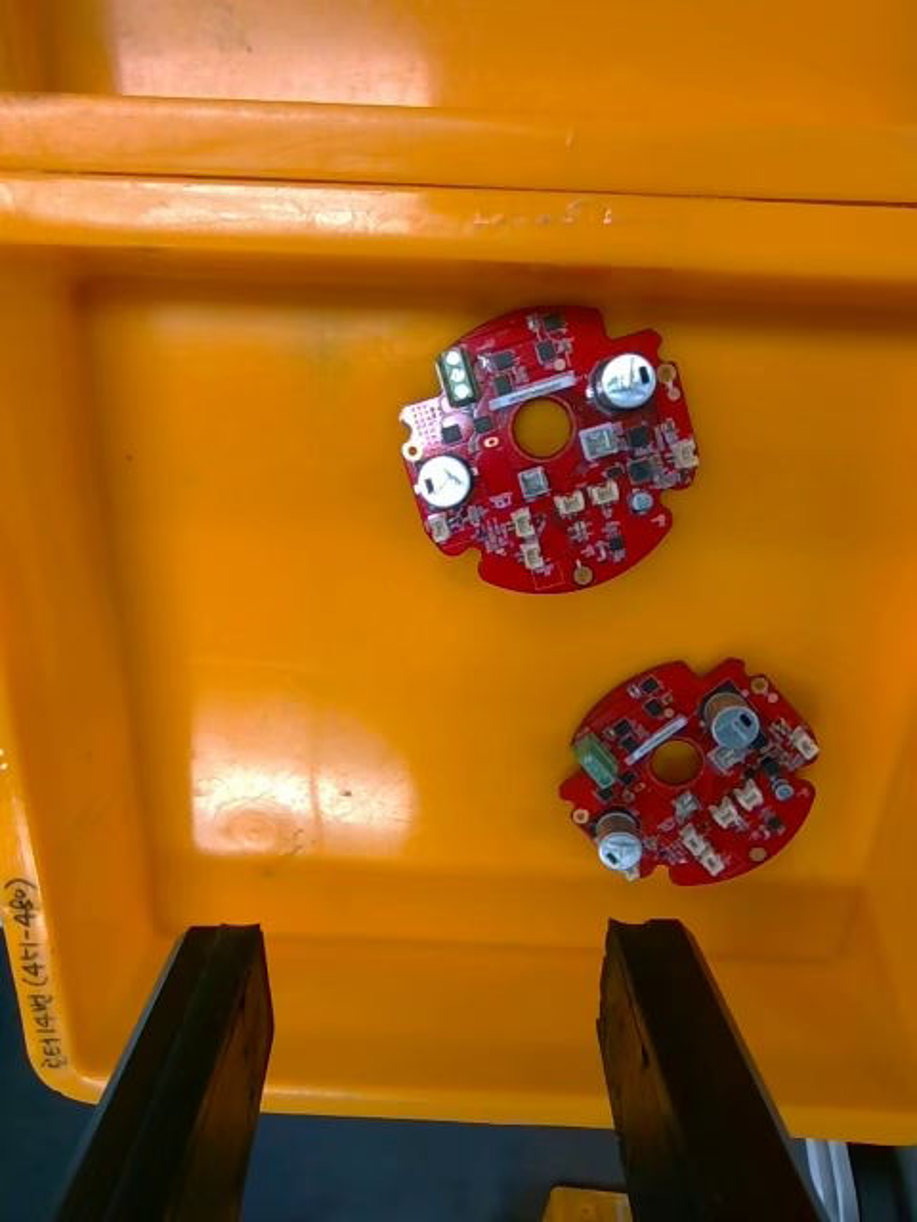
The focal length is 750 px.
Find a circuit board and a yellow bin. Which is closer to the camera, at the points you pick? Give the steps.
Circuit board: at (629, 422), depth ≈ 23.7 cm
Yellow bin: at (224, 621), depth ≈ 27.5 cm
Comparison: 23.7 < 27.5
Closer to the camera: circuit board
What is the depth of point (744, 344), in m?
0.238
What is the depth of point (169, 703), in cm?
28.7
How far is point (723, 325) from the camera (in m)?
0.236
